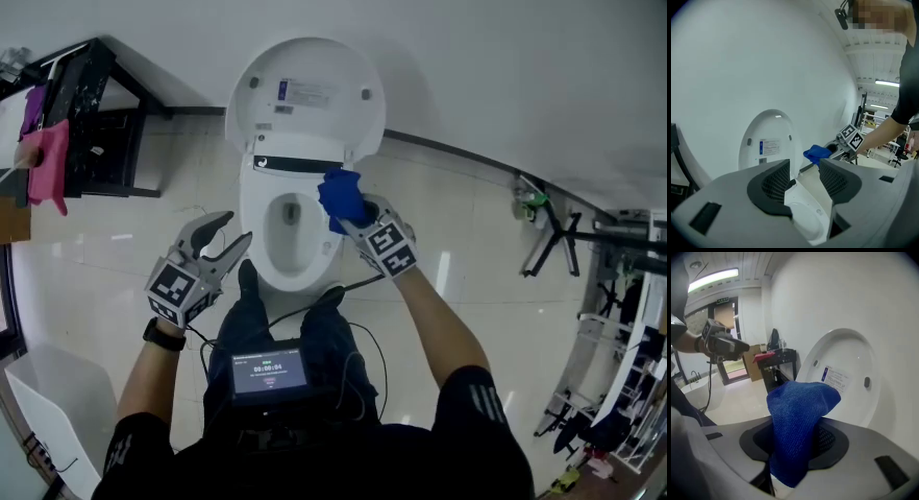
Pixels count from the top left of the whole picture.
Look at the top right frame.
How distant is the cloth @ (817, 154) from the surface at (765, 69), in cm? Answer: approximately 55.1 cm
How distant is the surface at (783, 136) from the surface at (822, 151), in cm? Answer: approximately 30.5 cm
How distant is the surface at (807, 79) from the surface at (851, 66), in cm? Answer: approximately 185.4 cm
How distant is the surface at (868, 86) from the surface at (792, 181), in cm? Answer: approximately 349.1 cm
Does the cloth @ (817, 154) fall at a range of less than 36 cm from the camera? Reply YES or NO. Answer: YES
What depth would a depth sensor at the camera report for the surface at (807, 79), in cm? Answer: approximately 60.5 cm
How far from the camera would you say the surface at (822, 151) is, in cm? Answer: approximately 25.9 cm
